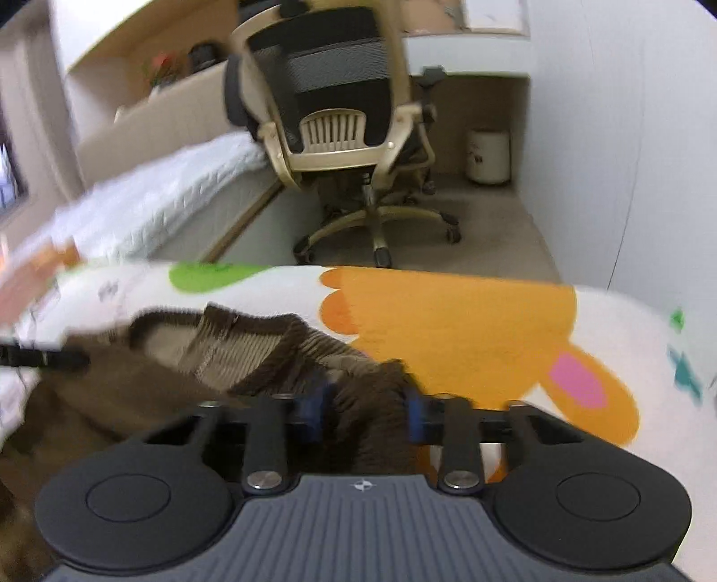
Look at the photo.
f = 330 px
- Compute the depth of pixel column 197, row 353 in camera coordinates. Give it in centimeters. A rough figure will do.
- About 19 cm
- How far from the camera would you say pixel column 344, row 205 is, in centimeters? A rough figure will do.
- About 140 cm
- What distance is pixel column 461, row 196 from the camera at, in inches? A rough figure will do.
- About 59 in
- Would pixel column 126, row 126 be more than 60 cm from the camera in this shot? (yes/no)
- Yes
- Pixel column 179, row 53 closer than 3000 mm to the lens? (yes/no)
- Yes
